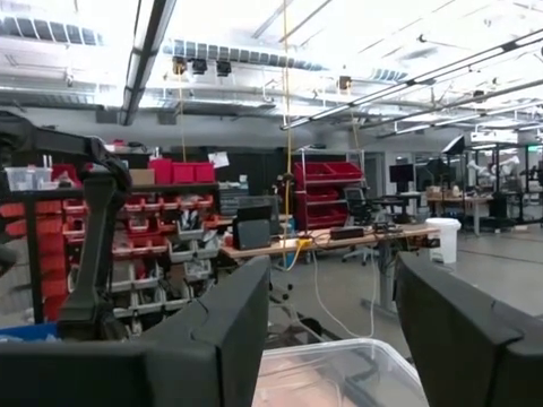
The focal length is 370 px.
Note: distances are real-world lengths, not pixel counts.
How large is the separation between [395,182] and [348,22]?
2476 mm

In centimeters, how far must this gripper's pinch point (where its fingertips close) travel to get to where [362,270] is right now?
465.6

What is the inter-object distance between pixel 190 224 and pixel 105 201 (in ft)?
5.289

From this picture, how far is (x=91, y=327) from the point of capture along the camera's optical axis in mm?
628

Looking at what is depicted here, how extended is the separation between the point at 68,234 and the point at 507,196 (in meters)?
5.879

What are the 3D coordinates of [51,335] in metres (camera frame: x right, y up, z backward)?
(-1.249, -0.751, -2.138)

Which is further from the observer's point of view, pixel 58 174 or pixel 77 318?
pixel 58 174

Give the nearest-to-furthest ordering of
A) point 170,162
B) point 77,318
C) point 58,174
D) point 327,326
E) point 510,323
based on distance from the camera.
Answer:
1. point 510,323
2. point 77,318
3. point 170,162
4. point 58,174
5. point 327,326

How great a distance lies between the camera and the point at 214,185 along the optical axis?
2.390 meters

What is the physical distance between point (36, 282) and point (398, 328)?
101.40 inches

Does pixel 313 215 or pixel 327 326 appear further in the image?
pixel 313 215

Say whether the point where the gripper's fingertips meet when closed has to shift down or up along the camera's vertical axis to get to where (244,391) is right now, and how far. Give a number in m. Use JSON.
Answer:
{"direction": "down", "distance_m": 0.021}

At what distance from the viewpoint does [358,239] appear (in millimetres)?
2728

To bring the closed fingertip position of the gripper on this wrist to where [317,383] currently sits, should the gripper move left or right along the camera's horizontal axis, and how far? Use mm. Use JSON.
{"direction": "right", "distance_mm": 43}

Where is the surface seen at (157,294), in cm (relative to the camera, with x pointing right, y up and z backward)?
(-68.1, -54.9, -223.9)

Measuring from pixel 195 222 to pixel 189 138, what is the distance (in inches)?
118.08

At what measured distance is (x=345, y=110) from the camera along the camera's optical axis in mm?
5250

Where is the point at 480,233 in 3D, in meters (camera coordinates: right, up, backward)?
(3.443, -0.494, -5.790)

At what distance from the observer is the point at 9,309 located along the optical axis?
2.441m

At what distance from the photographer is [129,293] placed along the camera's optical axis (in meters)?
2.179

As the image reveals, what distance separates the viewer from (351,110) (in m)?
5.251

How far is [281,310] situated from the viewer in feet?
11.119

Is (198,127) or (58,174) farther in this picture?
(198,127)

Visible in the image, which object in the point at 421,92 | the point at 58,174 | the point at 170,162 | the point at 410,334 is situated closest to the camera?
the point at 410,334

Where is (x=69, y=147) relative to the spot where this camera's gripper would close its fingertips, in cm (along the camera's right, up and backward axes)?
(-34.2, 10.9, -49.8)

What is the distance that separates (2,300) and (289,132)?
3.754 meters

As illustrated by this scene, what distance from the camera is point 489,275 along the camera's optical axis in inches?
155.07
